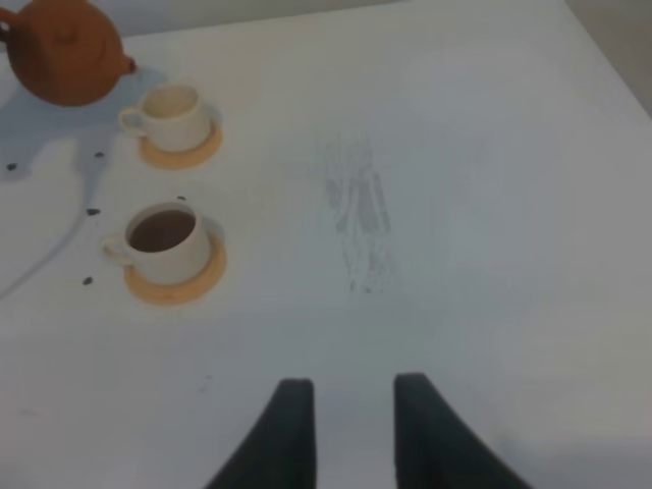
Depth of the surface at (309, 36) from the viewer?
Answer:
636 mm
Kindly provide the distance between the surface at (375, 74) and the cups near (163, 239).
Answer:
273 mm
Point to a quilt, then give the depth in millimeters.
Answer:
quilt not found
